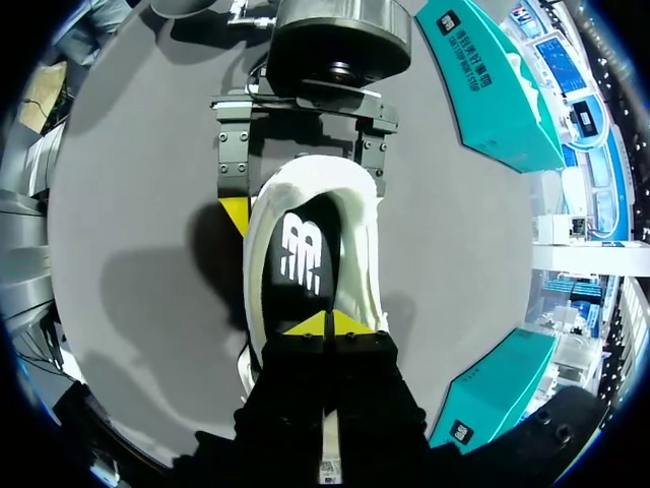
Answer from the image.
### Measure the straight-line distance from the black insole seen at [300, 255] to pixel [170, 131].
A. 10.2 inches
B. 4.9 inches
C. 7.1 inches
C

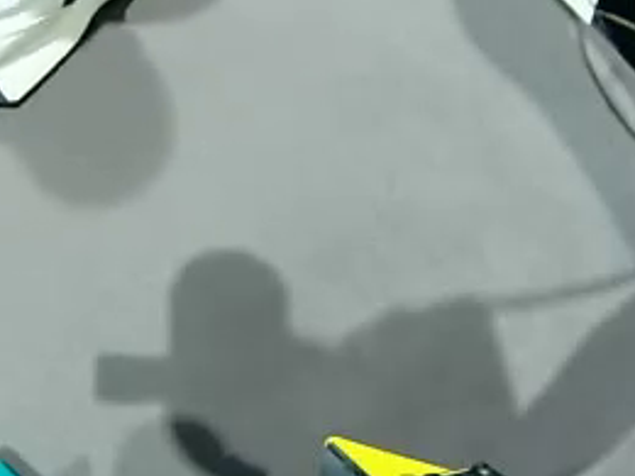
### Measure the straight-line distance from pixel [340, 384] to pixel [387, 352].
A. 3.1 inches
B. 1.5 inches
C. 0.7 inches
B

